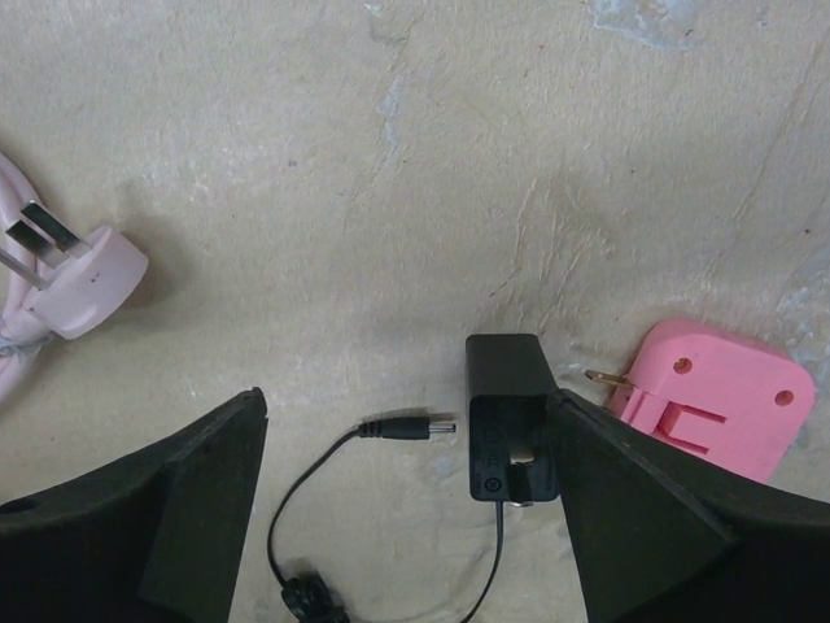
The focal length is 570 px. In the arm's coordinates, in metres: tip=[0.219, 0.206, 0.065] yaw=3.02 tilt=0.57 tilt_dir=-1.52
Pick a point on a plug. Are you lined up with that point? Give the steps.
Plug: at (92, 275)
Where the gripper would land: (424, 355)
Error right in the image: about -0.094 m
Error up in the image: about 0.034 m
Image right, in the arm's axes = (cos(yaw), sin(yaw)) = (cos(3.02), sin(3.02)) = (-0.993, 0.121)
Image up, in the arm's axes = (-sin(yaw), cos(yaw)) = (-0.121, -0.993)
Move = error right * image right + error up * image up = -0.094 * (-0.993, 0.121) + 0.034 * (-0.121, -0.993) = (0.089, -0.045) m
Target = tip + move = (0.219, 0.206) + (0.089, -0.045) = (0.308, 0.161) m
Length of the move = sqrt(0.089^2 + (-0.045)^2) = 0.100 m
Lined up (within 0.02 m)? 0.100 >= 0.02, so no
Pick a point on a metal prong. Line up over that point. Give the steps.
Metal prong: at (20, 269)
Where the gripper would land: (424, 355)
Error right in the image: about -0.125 m
Error up in the image: about 0.033 m
Image right, in the arm's axes = (cos(yaw), sin(yaw)) = (cos(3.02), sin(3.02)) = (-0.993, 0.121)
Image up, in the arm's axes = (-sin(yaw), cos(yaw)) = (-0.121, -0.993)
Move = error right * image right + error up * image up = -0.125 * (-0.993, 0.121) + 0.033 * (-0.121, -0.993) = (0.120, -0.048) m
Target = tip + move = (0.219, 0.206) + (0.120, -0.048) = (0.339, 0.158) m
Length of the move = sqrt(0.120^2 + (-0.048)^2) = 0.129 m
Lined up to begin with (within 0.02 m)? 0.129 >= 0.02, so no
